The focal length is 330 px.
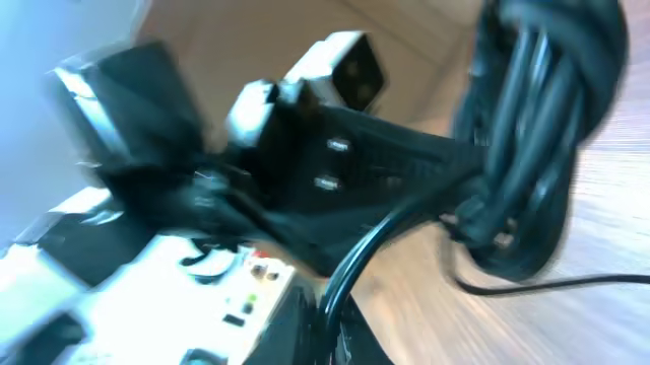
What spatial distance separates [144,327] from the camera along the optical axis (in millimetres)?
2402

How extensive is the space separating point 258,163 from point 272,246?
4.4 centimetres

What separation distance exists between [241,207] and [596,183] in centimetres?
31.5

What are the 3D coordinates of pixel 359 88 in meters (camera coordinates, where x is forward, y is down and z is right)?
(0.198, -0.056, 0.022)

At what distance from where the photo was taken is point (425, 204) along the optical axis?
123 mm

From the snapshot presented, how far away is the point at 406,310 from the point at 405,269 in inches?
2.93

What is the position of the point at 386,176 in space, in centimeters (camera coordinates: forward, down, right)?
(13.9, -0.2, 2.7)

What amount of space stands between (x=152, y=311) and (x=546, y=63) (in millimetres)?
2816

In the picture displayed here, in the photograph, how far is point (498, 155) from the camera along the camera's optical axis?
86 mm

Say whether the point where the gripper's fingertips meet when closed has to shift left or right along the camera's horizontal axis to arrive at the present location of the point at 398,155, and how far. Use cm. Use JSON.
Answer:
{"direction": "right", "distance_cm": 3.3}

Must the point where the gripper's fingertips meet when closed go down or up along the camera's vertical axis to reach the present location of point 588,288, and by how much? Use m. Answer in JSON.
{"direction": "down", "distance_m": 0.048}

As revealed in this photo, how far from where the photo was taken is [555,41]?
0.063 metres

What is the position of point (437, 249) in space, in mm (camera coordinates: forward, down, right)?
(467, 97, 164)

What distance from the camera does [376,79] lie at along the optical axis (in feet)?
0.678

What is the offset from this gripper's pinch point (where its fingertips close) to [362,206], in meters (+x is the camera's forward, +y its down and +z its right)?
(0.036, -0.025, 0.016)

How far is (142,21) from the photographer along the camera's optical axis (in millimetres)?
845

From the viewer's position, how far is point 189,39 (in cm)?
84.8

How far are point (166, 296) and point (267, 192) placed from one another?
2.600 m

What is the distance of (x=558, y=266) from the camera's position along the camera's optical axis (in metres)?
0.285

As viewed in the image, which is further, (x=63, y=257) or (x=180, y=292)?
(x=180, y=292)

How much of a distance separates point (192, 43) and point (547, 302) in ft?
2.970

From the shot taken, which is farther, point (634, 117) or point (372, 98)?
point (634, 117)

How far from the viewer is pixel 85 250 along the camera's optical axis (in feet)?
0.680

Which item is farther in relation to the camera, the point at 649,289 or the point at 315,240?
the point at 649,289

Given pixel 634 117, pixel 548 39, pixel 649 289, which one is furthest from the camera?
pixel 634 117

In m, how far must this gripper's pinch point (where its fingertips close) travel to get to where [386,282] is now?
0.502

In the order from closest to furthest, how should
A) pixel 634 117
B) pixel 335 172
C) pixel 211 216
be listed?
1. pixel 335 172
2. pixel 211 216
3. pixel 634 117
